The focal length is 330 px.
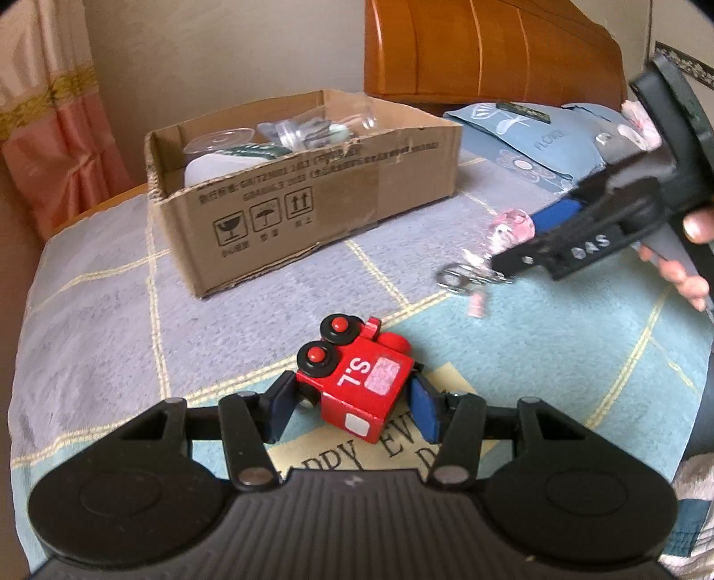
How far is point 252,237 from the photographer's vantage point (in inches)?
7.63

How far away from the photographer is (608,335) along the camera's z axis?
174 millimetres

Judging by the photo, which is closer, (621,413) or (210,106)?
(621,413)

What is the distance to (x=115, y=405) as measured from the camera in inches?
5.57

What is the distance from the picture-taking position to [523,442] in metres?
0.069

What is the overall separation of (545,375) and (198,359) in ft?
0.628

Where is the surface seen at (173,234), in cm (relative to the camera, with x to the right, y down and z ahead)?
(-9.8, -3.5, 16.1)

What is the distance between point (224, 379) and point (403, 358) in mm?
92

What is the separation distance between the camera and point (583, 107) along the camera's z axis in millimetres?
886

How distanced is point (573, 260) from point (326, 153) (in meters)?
0.161

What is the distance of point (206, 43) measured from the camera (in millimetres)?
576

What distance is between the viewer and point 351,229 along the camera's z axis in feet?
0.784

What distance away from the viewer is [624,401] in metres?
0.138

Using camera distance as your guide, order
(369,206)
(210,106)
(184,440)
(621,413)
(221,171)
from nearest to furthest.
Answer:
1. (184,440)
2. (621,413)
3. (221,171)
4. (369,206)
5. (210,106)

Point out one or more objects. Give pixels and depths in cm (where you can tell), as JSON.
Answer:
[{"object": "wooden headboard", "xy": [482, 45], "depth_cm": 71.8}, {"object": "checked blanket", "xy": [111, 312], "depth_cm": 18.8}, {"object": "red toy train", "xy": [357, 383], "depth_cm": 12.8}, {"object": "cardboard box", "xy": [312, 209], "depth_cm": 20.8}, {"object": "pink curtain", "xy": [53, 133]}]

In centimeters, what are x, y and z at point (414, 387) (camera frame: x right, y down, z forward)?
(2.4, 3.5, 12.7)

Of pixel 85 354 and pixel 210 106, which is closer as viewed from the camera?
pixel 85 354

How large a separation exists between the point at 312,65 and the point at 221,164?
754mm
